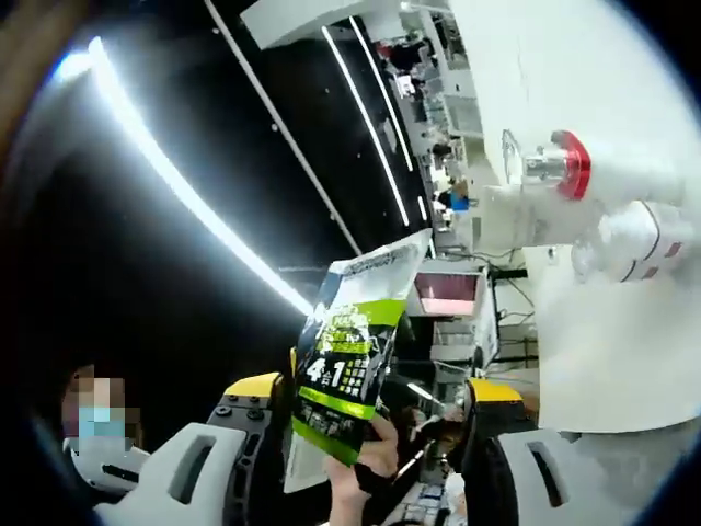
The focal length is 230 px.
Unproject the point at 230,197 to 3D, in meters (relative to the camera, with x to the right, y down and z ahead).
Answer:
(-1.387, -0.770, 1.988)

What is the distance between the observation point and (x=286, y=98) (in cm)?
246.7

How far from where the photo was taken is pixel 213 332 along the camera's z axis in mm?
1788

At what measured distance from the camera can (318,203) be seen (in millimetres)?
3230

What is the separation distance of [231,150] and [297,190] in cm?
109.5

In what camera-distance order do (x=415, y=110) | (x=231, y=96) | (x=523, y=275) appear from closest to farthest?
(x=523, y=275)
(x=231, y=96)
(x=415, y=110)

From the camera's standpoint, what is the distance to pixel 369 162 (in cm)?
456.3

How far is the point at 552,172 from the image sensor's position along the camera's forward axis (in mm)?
91

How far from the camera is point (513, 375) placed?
137.8cm

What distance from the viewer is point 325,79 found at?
10.441 ft

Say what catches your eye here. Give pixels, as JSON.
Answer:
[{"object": "bottles", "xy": [613, 214]}]

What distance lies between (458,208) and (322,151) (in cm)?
222.8

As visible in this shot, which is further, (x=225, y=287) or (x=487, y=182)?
(x=487, y=182)

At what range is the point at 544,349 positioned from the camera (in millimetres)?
397

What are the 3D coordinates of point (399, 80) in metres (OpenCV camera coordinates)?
(0.727, -4.177, 3.687)

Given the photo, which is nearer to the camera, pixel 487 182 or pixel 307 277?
pixel 307 277

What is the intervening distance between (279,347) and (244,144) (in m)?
2.404

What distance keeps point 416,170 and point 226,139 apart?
4.817 m
